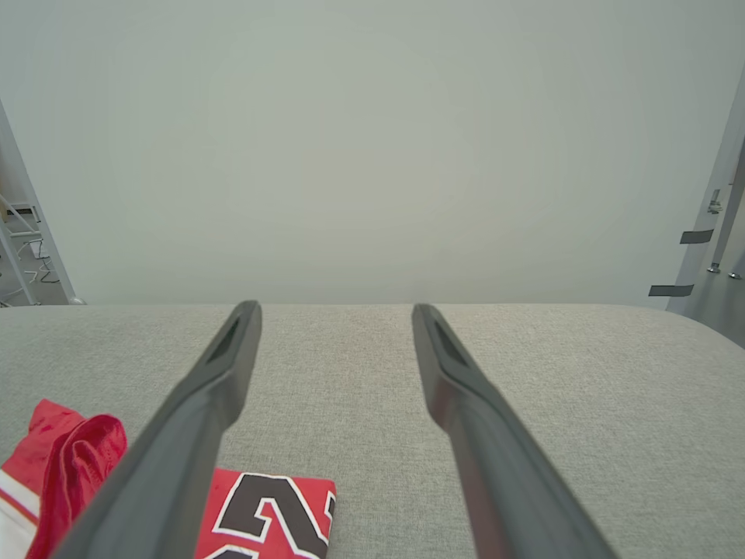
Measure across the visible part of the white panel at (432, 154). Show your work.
Real size ~ 118.6 cm
Edges: (22, 154), (717, 154)
Apparent size = 717 - 22 = 695 px
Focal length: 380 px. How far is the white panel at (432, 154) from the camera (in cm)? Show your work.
Distance from the camera = focal length * real size / apparent size = 380 * 118.6 / 695 = 64.8 cm
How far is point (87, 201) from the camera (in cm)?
75.8
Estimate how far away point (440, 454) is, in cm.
26.3
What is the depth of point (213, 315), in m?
0.496
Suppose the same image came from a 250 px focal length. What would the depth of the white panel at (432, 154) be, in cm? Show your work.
Distance from the camera = focal length * real size / apparent size = 250 * 118.6 / 695 = 42.7 cm
